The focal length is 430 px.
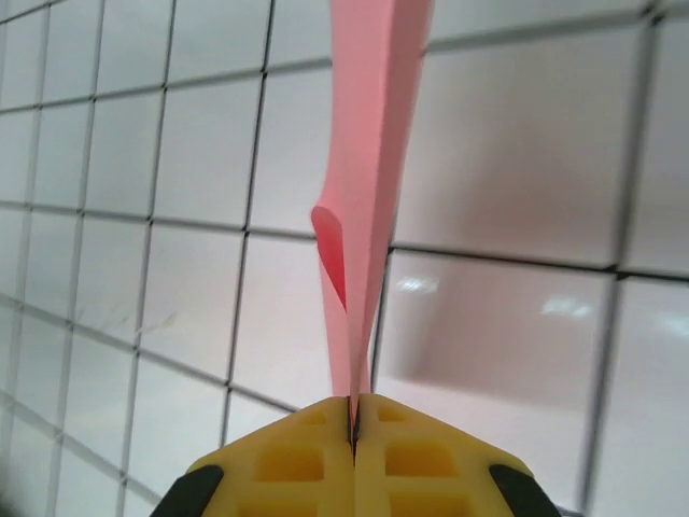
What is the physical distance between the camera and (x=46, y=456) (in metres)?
0.39

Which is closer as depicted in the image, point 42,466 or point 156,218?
point 156,218

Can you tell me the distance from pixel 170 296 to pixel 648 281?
11.05 inches

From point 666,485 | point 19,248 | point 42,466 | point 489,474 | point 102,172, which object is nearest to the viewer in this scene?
point 489,474

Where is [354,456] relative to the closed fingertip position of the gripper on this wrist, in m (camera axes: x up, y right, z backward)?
(0.004, 0.000, 0.027)

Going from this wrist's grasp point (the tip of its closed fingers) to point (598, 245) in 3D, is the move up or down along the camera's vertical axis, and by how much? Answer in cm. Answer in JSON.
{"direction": "up", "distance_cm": 4.2}

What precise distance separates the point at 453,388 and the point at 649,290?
0.291ft

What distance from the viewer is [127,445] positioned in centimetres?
32.7

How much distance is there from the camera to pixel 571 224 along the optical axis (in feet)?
0.57

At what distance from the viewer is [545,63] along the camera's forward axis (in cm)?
18.0

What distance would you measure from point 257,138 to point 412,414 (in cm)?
22.3

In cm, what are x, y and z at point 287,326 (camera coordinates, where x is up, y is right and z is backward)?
(-3.7, -3.3, -24.8)

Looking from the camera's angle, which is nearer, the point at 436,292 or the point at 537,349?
the point at 537,349

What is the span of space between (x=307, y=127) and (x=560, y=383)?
0.18 metres

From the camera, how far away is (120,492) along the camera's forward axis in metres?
0.33

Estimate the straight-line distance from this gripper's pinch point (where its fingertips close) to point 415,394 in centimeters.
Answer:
12.1

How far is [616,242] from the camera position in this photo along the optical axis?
6.50 inches

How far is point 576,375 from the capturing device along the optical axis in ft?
0.56

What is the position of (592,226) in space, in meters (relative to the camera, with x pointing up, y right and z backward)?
(0.015, 0.100, -0.169)

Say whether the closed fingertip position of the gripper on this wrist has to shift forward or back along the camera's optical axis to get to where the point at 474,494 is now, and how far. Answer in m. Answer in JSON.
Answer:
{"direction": "back", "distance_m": 0.037}

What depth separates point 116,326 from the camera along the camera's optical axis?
0.34m

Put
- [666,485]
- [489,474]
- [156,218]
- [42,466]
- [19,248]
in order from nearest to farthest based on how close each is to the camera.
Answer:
[489,474]
[666,485]
[156,218]
[42,466]
[19,248]

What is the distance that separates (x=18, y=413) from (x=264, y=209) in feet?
1.21

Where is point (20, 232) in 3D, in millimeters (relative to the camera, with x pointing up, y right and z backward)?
(32, -331, -431)

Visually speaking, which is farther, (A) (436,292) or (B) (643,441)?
(A) (436,292)

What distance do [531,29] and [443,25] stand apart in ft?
0.14

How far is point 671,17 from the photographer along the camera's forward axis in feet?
0.52
